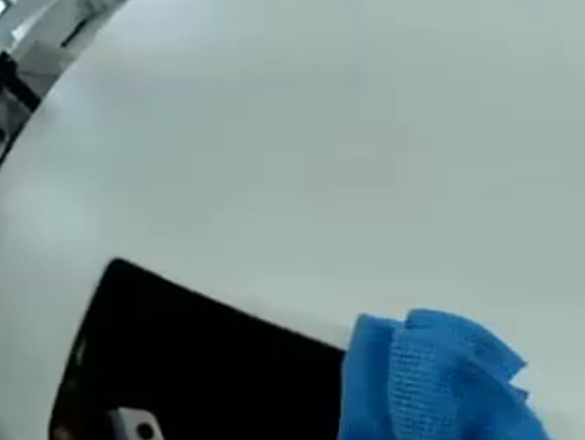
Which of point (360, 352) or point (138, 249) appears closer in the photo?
point (360, 352)

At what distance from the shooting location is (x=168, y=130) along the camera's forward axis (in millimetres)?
369

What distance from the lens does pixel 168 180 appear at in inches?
12.92

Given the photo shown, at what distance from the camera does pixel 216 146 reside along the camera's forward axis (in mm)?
321

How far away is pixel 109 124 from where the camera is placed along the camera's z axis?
1.453 feet

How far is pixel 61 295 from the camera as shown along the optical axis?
1.089 feet

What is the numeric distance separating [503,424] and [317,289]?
13.4 cm

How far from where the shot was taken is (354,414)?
0.378ft

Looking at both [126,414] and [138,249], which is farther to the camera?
[138,249]

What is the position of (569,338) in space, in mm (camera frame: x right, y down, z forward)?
(118, 51, 150)

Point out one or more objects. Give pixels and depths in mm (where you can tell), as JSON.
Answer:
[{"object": "mirror", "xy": [216, 438]}, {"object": "cloth", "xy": [438, 386], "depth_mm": 94}]

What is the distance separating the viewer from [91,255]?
33.4cm

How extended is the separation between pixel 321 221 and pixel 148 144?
21.4 centimetres

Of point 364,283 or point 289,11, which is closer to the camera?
point 364,283

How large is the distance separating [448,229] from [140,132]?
0.312 m

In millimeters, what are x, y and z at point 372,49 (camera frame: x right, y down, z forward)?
(54, -132, 306)

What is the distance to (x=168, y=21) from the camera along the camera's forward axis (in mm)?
541

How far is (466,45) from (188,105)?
0.241 meters
